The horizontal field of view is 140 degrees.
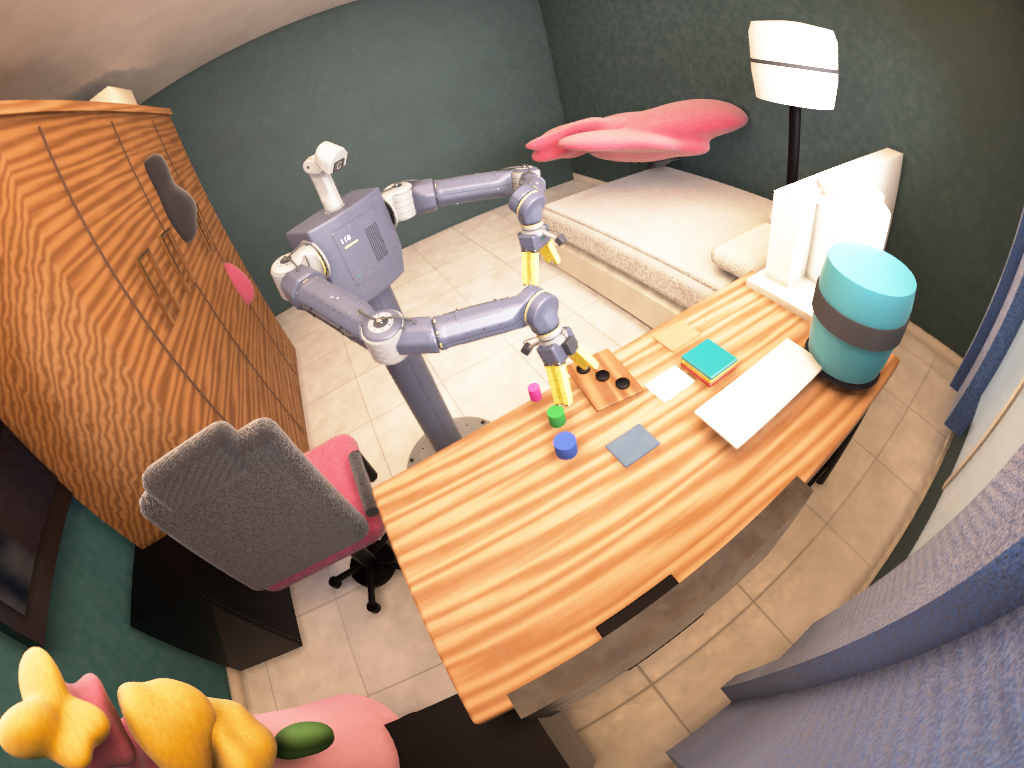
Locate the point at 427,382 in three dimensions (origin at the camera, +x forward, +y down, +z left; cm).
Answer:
(164.7, -0.6, 33.7)

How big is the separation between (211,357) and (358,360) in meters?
1.414

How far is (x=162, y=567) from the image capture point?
1.127 m

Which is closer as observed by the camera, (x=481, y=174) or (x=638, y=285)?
(x=481, y=174)

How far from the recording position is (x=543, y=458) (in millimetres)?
1096

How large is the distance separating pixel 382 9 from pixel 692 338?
404.8 centimetres

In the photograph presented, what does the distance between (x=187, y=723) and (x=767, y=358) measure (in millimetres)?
1542

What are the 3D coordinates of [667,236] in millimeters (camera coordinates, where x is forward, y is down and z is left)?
(2268, -878, -926)

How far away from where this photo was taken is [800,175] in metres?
2.177

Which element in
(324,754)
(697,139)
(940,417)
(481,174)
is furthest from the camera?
(697,139)

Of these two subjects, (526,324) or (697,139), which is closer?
(526,324)

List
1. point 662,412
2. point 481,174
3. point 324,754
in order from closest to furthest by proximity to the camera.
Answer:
1. point 324,754
2. point 662,412
3. point 481,174

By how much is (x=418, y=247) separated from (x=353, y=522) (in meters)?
3.621

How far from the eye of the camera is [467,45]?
323.8 cm

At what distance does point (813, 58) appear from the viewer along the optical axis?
3.742 ft

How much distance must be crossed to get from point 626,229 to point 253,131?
11.080 ft

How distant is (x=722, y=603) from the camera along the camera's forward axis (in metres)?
1.310

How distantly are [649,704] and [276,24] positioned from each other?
16.390ft

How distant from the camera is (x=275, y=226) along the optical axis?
344.2 centimetres

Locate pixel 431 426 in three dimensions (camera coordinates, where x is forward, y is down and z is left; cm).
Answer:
(177.7, 18.4, 34.8)

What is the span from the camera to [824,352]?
962mm

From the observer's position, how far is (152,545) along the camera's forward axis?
1.213 meters

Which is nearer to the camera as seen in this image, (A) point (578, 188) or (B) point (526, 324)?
(B) point (526, 324)
